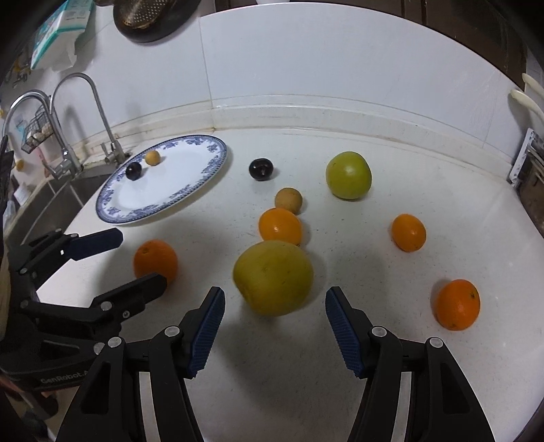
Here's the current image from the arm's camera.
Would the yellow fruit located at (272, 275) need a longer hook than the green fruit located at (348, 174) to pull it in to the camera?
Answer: no
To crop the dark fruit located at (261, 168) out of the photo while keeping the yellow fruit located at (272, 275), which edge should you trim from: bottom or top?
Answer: top
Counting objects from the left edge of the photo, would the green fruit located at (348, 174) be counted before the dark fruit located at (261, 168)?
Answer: no
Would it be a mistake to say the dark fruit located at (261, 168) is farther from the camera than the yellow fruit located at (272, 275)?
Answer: no
